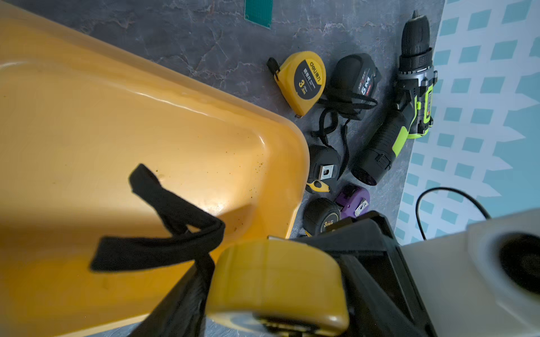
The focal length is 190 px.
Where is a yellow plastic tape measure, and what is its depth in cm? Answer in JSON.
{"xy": [277, 283], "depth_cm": 6.9}
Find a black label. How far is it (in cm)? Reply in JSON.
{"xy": [303, 81], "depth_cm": 21.5}
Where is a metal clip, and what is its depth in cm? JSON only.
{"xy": [322, 167], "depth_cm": 25.8}
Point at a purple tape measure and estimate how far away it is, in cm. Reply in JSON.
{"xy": [352, 200], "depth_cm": 34.7}
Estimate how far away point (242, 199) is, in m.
0.235
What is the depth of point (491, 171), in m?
0.414
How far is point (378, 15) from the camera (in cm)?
28.5
